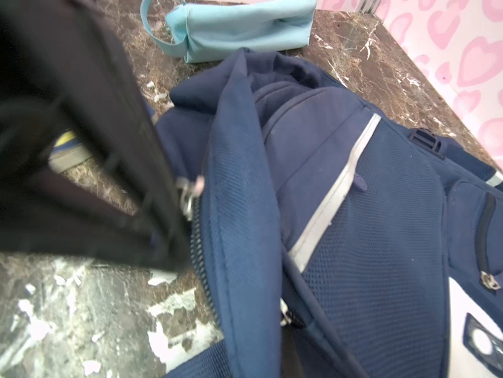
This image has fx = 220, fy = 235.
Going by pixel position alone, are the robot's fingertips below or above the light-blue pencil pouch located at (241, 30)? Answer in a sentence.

The robot's fingertips appear below the light-blue pencil pouch located at (241, 30) in the shot.

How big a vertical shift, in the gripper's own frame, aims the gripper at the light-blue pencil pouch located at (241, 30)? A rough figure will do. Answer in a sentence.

Looking through the wrist camera, the vertical separation between the gripper's forward line and the light-blue pencil pouch located at (241, 30) is 5 in up.

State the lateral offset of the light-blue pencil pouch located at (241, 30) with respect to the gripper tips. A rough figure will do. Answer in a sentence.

For the fingers to line up with the light-blue pencil pouch located at (241, 30), the hand should shift 1 in left.

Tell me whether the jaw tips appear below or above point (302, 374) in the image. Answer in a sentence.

In the image, the jaw tips are above point (302, 374).

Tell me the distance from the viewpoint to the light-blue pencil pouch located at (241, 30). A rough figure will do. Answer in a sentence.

In camera coordinates, the light-blue pencil pouch located at (241, 30) has a depth of 11 in.

